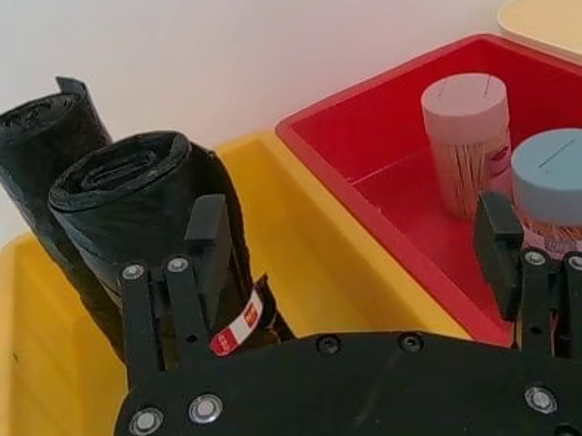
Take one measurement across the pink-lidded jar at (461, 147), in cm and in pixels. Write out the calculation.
Actual size: about 4.5 cm
Edge pixels: (432, 152), (509, 141)
Size in pixels = sqrt((509 - 432)^2 + (152 - 141)^2) = 78 px
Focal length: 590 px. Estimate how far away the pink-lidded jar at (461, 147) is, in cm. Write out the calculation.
Distance = focal length * actual size / size in pixels = 590 * 4.5 / 78 = 34.0 cm
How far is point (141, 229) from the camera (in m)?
0.18
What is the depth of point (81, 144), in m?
0.24
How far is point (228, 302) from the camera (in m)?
0.21
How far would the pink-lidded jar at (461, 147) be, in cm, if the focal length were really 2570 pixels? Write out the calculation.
Distance = focal length * actual size / size in pixels = 2570 * 4.5 / 78 = 148.3 cm
